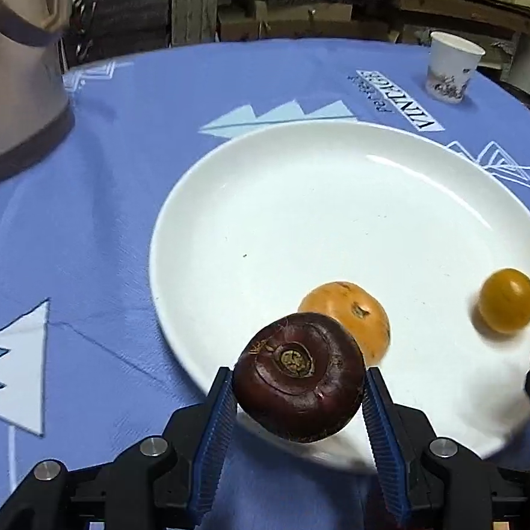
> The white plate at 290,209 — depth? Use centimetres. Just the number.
25.2
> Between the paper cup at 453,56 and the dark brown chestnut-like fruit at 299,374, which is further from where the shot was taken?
paper cup
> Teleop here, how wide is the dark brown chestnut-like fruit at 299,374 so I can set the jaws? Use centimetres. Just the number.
4.1
